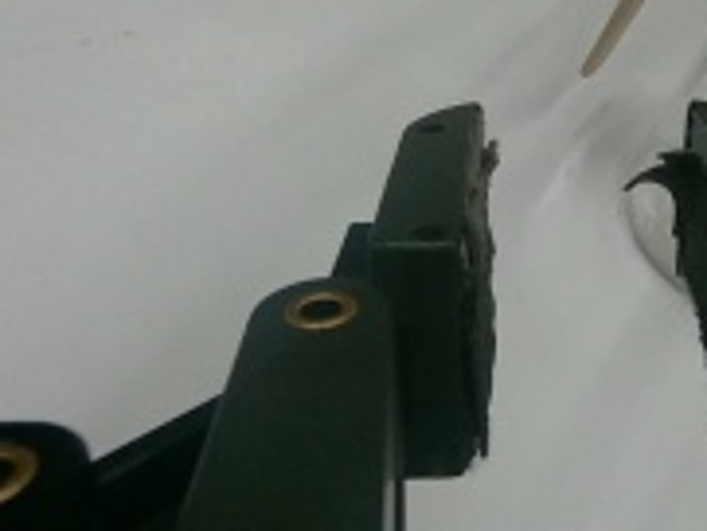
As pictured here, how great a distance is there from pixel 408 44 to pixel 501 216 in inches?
3.10

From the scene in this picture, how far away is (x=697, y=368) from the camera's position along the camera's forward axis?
25.2cm

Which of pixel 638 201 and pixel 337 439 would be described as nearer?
pixel 337 439

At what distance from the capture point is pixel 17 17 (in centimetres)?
29.4

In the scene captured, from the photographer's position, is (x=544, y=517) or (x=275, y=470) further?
(x=544, y=517)

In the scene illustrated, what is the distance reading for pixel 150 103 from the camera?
0.282m

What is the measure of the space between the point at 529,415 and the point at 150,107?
0.151 meters

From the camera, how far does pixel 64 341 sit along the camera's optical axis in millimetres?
241

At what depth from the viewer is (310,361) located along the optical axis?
0.070 metres

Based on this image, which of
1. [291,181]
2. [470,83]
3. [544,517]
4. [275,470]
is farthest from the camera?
[470,83]

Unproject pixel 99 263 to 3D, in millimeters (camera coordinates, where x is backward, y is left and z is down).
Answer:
(-253, 68, -1)

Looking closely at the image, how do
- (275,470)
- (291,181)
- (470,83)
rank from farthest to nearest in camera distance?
(470,83) → (291,181) → (275,470)

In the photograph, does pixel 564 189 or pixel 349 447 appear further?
pixel 564 189

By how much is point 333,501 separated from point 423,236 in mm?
28

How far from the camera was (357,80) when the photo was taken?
0.972 ft

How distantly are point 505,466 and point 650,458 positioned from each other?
4.3 cm

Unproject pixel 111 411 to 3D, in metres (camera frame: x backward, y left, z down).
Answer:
(-0.233, 0.059, 0.036)

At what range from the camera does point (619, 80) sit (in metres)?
0.312

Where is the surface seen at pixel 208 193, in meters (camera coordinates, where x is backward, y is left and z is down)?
(-0.268, 0.042, -0.022)

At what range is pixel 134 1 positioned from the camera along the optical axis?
0.303 meters

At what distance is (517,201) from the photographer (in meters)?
0.277

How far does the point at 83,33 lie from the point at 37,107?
0.033m

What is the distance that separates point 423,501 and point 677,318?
101 millimetres
